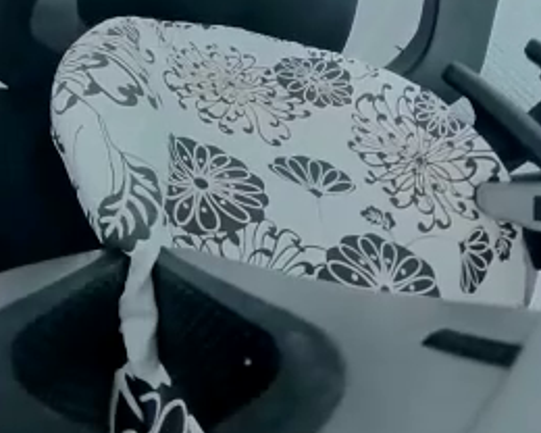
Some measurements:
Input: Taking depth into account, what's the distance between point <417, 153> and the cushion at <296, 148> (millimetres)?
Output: 130 mm.
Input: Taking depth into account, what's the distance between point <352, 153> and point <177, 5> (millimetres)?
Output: 231 mm.
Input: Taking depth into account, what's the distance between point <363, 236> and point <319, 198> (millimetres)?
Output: 37 mm.
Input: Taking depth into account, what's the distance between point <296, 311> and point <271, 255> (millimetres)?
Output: 96 mm.
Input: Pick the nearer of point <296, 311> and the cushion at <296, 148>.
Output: Point <296, 311>.
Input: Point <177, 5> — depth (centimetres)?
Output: 27.6 cm.
